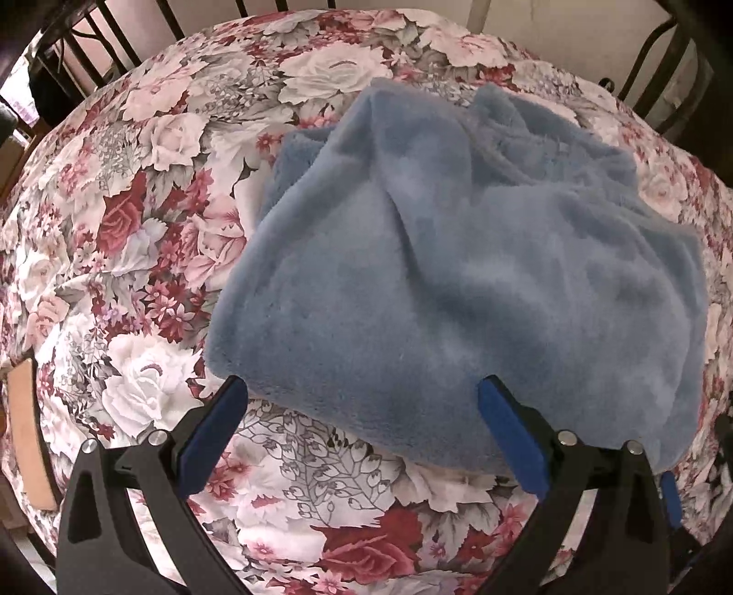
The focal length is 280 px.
The surface at (589, 278) has a depth from the camera of 0.116 m.
Looking through the camera, the surface at (432, 169) is about 0.134 m away.
The direct distance between the surface at (589, 278) and the surface at (341, 531) works out to 0.196 m.
Along the optical axis, the surface at (222, 135) is offset behind the surface at (341, 531) by 0.051 m.
The distance of the surface at (222, 135) from the surface at (333, 284) is about 0.160 m.
The surface at (430, 173) lies at roughly 0.134 m from the camera.
